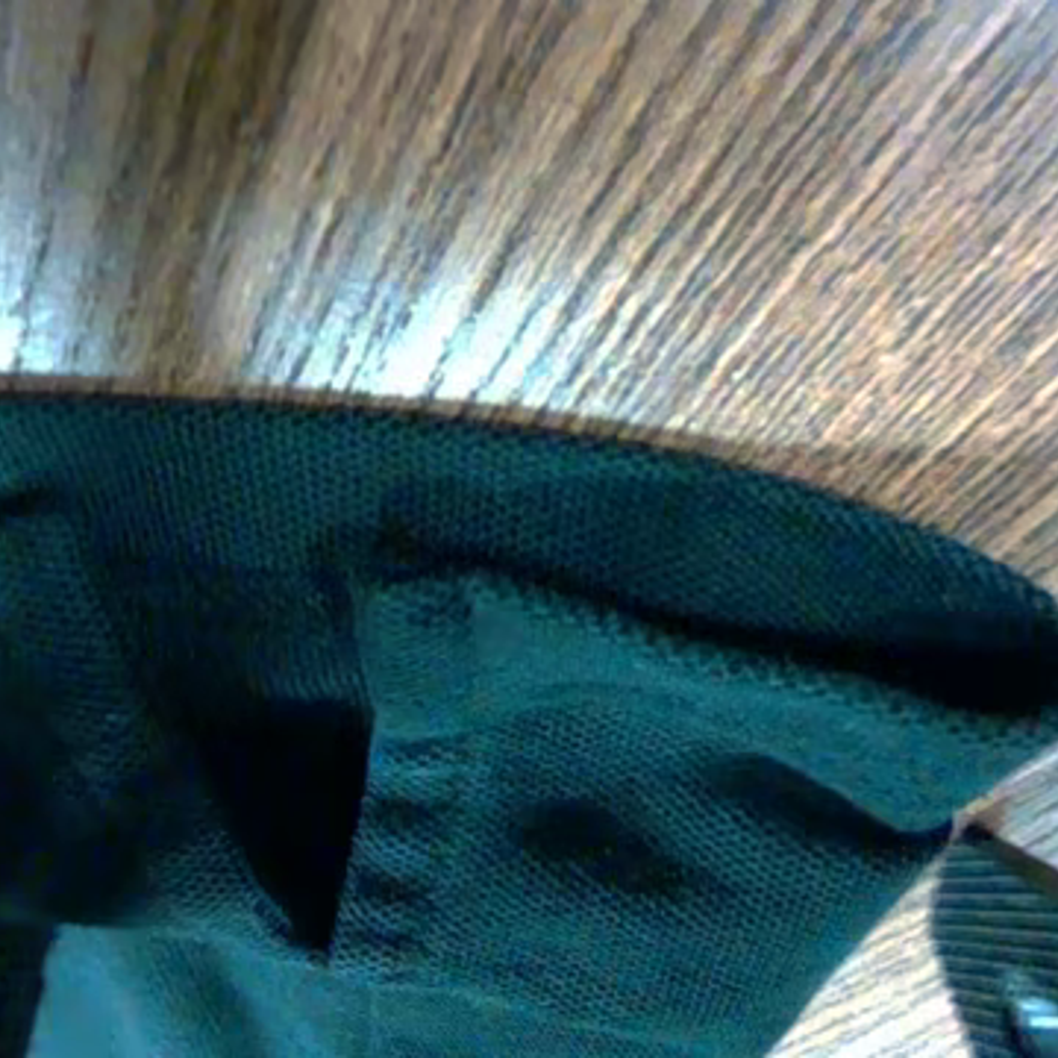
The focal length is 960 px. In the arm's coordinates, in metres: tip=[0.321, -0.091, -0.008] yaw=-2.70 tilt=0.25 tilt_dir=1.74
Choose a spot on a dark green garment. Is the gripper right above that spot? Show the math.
Dark green garment: pixel (468, 733)
Spot straight below the gripper: (511, 876)
Gap right in the image ~ -0.004 m
Gap up in the image ~ 0.022 m
Image right, in the arm's axes = (cos(yaw), sin(yaw)) = (cos(-2.70), sin(-2.70)) = (-0.904, -0.427)
Image up, in the arm's axes = (-sin(yaw), cos(yaw)) = (0.427, -0.904)
Move = gap right * image right + gap up * image up = -0.004 * (-0.904, -0.427) + 0.022 * (0.427, -0.904) = (0.013, -0.018) m
Target = tip + move = (0.321, -0.091) + (0.013, -0.018) = (0.334, -0.109) m
Distance to move = sqrt(0.013**2 + (-0.018)**2) = 0.022 m
Lined up (within 0.02 m)? 0.022 >= 0.02, so no
